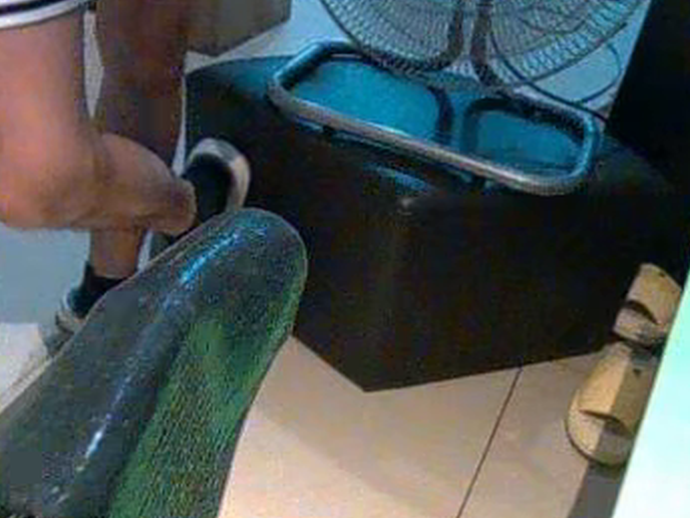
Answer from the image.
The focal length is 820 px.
Query: I need to know which of the surface at column 207, row 448 and the surface at column 97, row 280 is farther from the camera. Answer in JSON.
Result: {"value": "surface at column 97, row 280"}
Query: From where this photo was taken, how far away is the surface at column 472, row 75? Give it in m. Answer in JSON.
Result: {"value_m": 0.947}
Query: Can you tell how far the surface at column 350, row 388 is from the camera? Give it in m. Answer in JSON.
Result: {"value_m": 1.034}
Query: Determine the distance from the surface at column 201, row 135 to the surface at column 472, row 75. Give it in m. Answer in JSON.
Result: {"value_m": 0.337}
